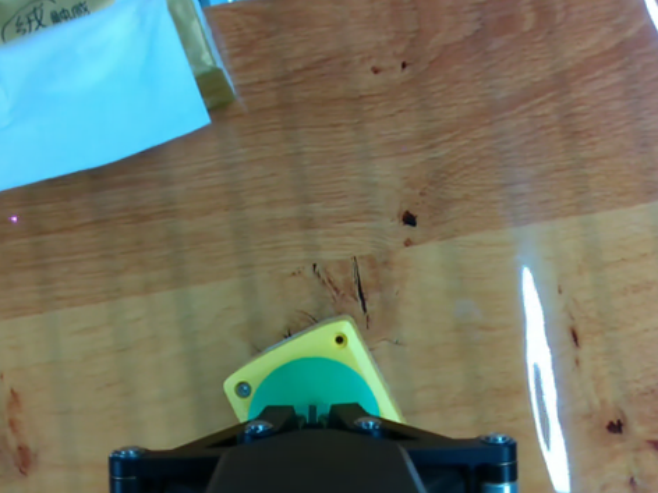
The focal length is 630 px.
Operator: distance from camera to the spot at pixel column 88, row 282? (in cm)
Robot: About 37.5 cm.
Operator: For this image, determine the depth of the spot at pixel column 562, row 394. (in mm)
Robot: About 367 mm.
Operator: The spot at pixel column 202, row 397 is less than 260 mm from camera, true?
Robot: No.
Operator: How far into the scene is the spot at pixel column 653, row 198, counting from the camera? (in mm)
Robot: About 371 mm.
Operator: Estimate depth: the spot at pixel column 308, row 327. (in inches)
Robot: About 14.6 in.
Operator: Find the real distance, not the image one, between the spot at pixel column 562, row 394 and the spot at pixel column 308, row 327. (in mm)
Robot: About 152 mm.
